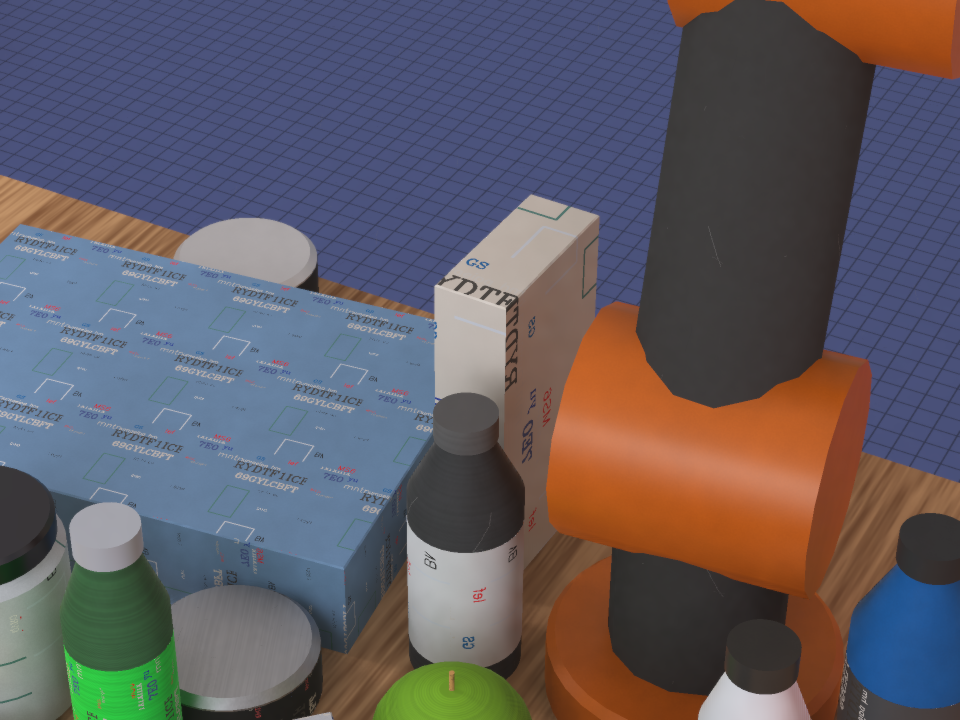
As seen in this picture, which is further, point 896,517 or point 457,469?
point 896,517

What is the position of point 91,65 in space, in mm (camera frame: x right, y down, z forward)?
(-578, -438, 3338)

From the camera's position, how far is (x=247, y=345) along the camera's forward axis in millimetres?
1212

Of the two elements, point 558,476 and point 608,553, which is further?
point 608,553

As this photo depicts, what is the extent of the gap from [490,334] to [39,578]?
23.3 centimetres

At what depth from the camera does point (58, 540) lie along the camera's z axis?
102.6 centimetres

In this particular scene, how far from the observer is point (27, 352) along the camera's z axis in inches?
47.44

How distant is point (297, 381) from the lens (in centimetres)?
118.6

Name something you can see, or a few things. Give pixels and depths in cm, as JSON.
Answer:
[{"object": "can", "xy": [246, 655], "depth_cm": 105.0}, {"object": "box", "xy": [218, 418], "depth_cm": 116.0}]

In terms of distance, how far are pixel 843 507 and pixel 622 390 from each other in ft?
0.426

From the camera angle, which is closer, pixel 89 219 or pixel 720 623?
pixel 720 623

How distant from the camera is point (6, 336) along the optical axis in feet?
3.991

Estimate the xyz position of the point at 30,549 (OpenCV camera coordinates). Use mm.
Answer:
(-200, 84, 999)

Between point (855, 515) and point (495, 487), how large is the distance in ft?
0.841

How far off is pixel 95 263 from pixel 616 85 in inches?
82.64

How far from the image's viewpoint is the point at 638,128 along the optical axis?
3202 mm

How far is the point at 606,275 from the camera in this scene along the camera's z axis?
2.901 metres

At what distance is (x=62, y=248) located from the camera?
1.286 meters
